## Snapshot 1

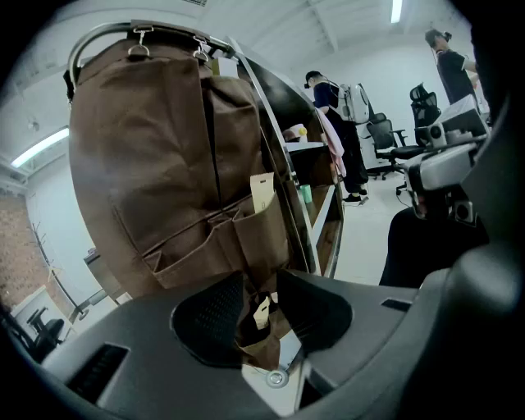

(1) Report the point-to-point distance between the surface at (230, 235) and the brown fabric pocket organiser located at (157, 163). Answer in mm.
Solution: Approx. 118 mm
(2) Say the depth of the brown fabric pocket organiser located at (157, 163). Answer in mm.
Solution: Approx. 93 mm
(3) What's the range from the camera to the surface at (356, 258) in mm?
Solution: Approx. 792 mm
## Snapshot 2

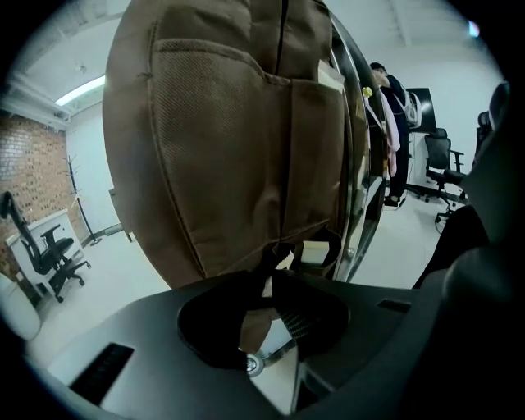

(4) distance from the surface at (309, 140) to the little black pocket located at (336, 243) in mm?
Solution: Approx. 160 mm
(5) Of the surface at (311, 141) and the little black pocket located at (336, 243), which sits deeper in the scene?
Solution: The little black pocket located at (336, 243)
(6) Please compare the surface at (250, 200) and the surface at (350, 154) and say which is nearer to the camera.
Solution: The surface at (250, 200)
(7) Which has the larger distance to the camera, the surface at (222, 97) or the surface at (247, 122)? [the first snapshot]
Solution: The surface at (247, 122)
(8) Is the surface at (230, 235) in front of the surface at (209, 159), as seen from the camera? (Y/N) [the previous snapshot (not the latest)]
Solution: N
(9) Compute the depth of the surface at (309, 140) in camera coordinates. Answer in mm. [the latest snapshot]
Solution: Approx. 109 mm
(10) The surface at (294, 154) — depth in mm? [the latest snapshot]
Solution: Approx. 113 mm
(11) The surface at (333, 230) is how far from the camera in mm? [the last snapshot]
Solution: Approx. 238 mm
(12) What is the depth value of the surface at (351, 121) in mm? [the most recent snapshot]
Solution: Approx. 146 mm
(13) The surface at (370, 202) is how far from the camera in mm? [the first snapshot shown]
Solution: Approx. 1473 mm
